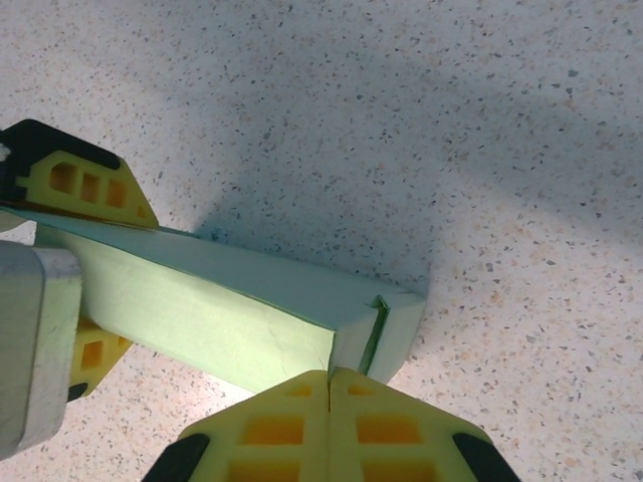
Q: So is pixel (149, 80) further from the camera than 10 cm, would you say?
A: yes
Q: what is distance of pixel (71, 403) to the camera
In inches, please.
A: 11.4 in.
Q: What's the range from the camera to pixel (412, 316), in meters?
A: Approximately 0.183 m.
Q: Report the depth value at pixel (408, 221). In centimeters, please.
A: That's 21.8 cm.
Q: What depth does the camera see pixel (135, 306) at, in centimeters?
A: Roughly 12.8 cm.
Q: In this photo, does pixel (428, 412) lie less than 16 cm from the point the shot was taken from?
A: yes
